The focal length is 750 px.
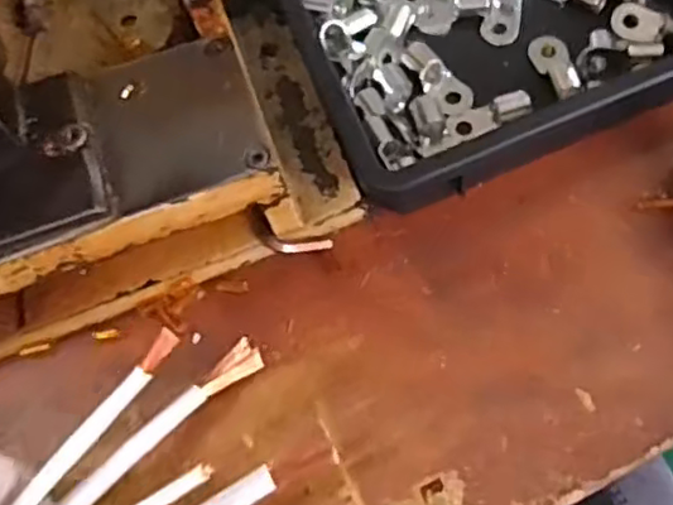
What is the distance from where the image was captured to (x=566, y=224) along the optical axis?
0.40 metres

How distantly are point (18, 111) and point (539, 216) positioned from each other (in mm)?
263

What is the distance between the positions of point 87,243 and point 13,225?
30mm

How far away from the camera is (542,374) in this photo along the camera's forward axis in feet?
1.22

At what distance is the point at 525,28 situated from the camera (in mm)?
454

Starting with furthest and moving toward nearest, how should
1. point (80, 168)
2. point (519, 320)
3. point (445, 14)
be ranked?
point (445, 14) > point (519, 320) > point (80, 168)

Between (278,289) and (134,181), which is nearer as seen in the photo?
(134,181)

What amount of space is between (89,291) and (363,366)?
5.74 inches

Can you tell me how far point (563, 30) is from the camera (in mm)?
447

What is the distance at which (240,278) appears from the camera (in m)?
0.42

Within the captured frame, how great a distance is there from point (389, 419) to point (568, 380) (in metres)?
0.09

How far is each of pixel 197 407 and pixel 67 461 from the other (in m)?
0.08

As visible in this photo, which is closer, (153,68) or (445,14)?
(153,68)

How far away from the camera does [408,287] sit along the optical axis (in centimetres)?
40.2

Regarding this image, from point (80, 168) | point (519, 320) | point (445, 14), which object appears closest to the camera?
point (80, 168)

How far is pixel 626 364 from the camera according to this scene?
0.36m

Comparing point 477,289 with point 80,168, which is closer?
point 80,168

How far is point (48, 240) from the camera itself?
0.35 metres

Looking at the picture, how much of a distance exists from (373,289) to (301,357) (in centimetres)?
5.0

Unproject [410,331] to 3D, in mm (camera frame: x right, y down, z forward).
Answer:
(40, 39, 393)

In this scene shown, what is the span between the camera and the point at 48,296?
41.2 cm

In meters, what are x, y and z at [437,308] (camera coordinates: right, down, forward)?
(0.054, 0.028, 0.396)

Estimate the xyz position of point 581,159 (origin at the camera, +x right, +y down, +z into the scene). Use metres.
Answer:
(0.140, -0.053, 0.412)
